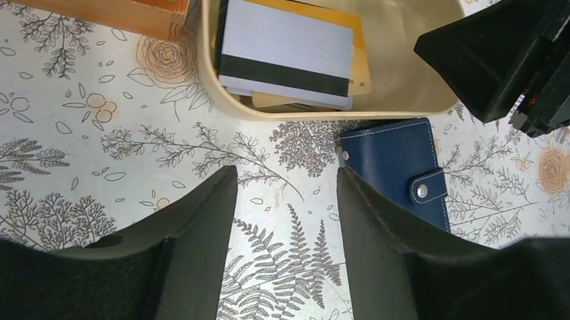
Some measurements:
which way to nudge the arm for the beige oval dish @ (431, 1), left or right
Answer: It's right for the beige oval dish @ (431, 1).
With 100 millimeters more along my pointing direction, would I still be short of the beige oval dish @ (431, 1)? True or false?
Answer: True.
